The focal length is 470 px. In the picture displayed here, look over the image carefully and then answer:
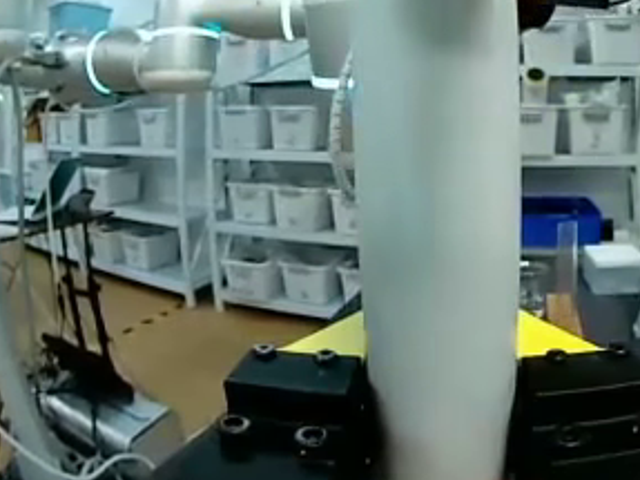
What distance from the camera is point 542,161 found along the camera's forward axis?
1.900m

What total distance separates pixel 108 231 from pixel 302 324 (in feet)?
5.626

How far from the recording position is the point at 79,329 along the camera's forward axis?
1.874m

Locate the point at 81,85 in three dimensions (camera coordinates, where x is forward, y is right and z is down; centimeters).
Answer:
(86.3, -51.8, -27.9)

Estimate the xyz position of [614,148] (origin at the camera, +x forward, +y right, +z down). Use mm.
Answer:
(1791, 1314, -376)

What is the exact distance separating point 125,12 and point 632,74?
381.5 centimetres

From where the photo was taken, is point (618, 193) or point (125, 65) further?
point (618, 193)

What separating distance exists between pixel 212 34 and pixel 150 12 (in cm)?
322.8

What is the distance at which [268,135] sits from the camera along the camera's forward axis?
2.580 metres

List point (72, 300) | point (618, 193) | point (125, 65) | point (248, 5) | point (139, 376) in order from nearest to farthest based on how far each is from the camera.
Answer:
point (248, 5), point (125, 65), point (72, 300), point (139, 376), point (618, 193)

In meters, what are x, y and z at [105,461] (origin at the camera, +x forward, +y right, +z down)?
(1.045, -0.586, 0.591)

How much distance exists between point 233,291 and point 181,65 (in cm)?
214.4

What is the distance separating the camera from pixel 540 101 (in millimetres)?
1786

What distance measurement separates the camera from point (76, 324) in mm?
1868

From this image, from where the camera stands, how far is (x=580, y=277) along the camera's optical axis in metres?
0.856

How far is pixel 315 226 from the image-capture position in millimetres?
2493

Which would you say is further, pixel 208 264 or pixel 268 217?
pixel 208 264

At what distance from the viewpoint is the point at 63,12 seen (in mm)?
2929

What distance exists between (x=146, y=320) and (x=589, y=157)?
2.543 meters

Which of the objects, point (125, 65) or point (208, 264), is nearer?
point (125, 65)

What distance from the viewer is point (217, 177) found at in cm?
309.0

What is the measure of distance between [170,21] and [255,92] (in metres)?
2.342

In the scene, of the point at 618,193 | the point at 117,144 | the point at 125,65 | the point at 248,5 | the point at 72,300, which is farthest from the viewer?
the point at 117,144
